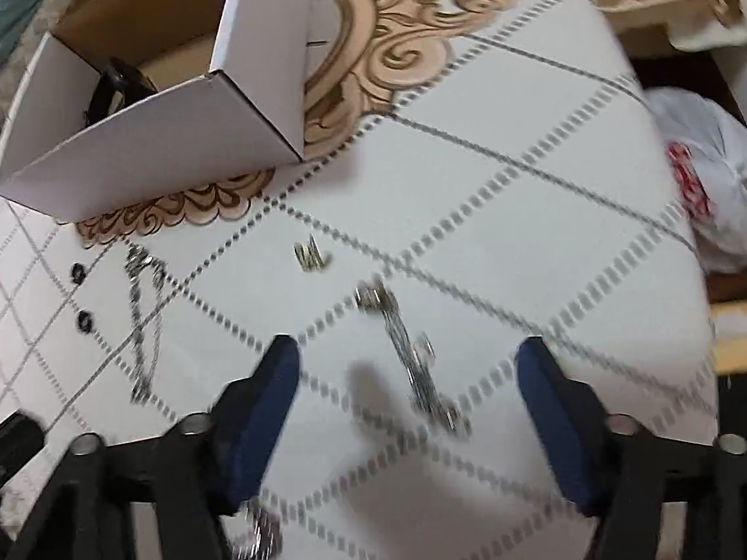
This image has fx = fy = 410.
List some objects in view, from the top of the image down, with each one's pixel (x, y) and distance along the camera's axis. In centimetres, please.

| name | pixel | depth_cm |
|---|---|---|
| black plastic object | [119, 78] | 18.3 |
| silver chain necklace | [138, 259] | 18.4 |
| silver chain necklace | [416, 356] | 14.8 |

